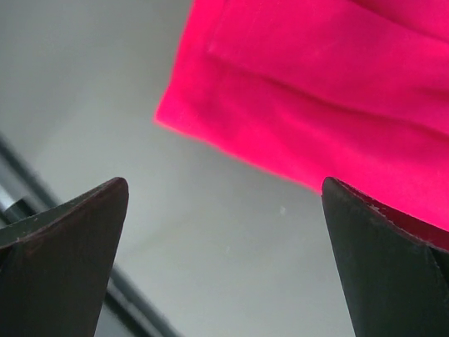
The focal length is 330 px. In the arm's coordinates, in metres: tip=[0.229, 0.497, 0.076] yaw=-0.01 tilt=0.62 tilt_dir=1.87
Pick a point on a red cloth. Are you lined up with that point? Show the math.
Red cloth: pixel (338, 57)
Where the gripper would land if lowered straight down: (243, 149)
Error right in the image ≈ 0.049 m
Error up in the image ≈ 0.054 m
Image right, in the arm's axes = (cos(yaw), sin(yaw)) = (cos(-0.01), sin(-0.01)) = (1.000, -0.010)
Image up, in the arm's axes = (-sin(yaw), cos(yaw)) = (0.010, 1.000)
Move = error right × image right + error up × image up = 0.049 × (1.000, -0.010) + 0.054 × (0.010, 1.000) = (0.050, 0.054) m
Goal = tip + move = (0.229, 0.497) + (0.050, 0.054) = (0.279, 0.551) m
Length of the move = √(0.050² + 0.054²) = 0.074 m
Lined up (within 0.02 m)? 0.074 ≥ 0.02, so no
